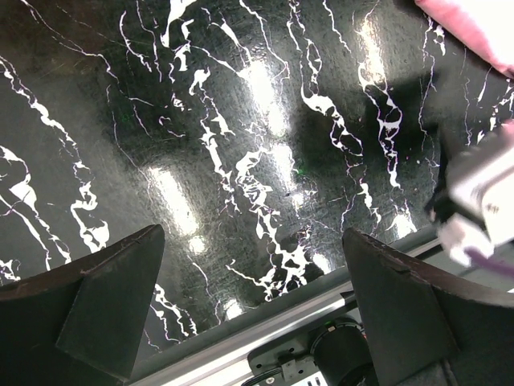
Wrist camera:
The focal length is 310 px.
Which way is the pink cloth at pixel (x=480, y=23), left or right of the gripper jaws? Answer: Pretty sure it's right.
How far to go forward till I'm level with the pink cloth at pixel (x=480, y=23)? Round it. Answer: Close to 20 cm.
